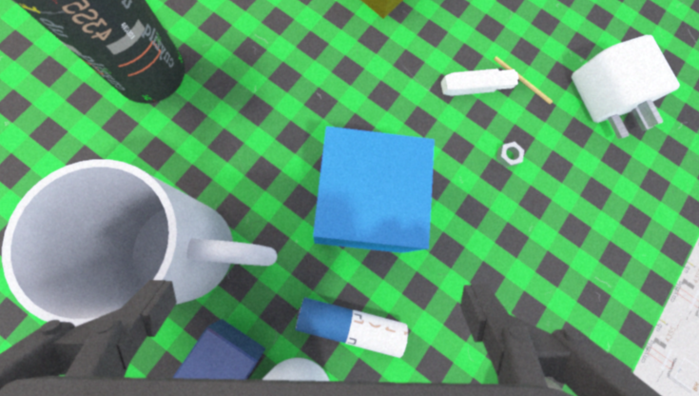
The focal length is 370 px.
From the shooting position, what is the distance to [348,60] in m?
0.289

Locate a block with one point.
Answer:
(375, 191)

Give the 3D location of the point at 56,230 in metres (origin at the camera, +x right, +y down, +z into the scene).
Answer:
(-0.140, 0.016, 0.171)

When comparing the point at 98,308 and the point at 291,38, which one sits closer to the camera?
the point at 98,308

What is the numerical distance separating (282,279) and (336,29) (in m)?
0.200

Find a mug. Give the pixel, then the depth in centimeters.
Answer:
(113, 242), 22.1 centimeters

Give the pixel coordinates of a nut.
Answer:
(515, 152)

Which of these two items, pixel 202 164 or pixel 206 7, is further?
pixel 206 7

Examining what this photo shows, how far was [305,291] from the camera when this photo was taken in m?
0.254

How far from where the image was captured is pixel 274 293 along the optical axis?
252mm

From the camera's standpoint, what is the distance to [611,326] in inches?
10.54

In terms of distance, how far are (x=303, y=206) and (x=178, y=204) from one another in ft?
0.358

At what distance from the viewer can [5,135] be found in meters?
0.256

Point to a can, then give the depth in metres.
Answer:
[95,20], 0.180 metres

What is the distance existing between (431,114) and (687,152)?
208 mm

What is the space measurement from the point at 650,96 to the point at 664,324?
1.162 metres

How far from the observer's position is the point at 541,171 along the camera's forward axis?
28.5cm

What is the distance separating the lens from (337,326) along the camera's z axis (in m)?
0.232

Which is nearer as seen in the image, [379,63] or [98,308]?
[98,308]

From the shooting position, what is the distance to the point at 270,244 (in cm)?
25.8

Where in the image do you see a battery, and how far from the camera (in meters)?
(352, 327), 0.232 meters

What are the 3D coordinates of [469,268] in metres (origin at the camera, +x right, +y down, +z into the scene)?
(0.085, 0.051, 0.267)

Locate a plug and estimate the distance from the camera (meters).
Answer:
[477,82], 0.279 meters
